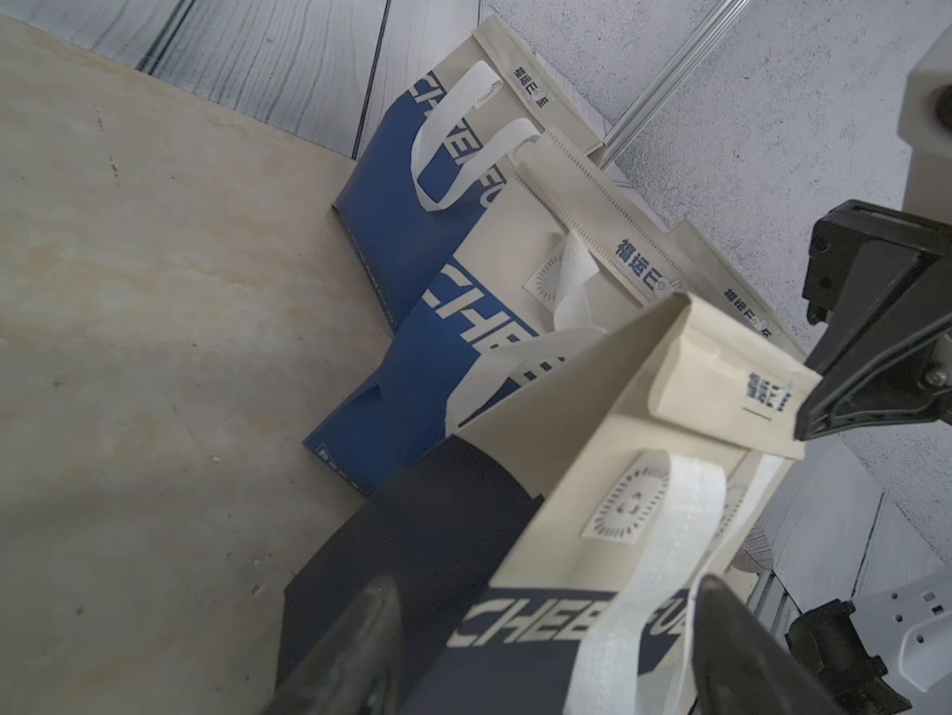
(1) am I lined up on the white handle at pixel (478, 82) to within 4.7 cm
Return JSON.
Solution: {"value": false}
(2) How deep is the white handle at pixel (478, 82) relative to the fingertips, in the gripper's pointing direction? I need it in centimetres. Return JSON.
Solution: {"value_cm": 40.6}
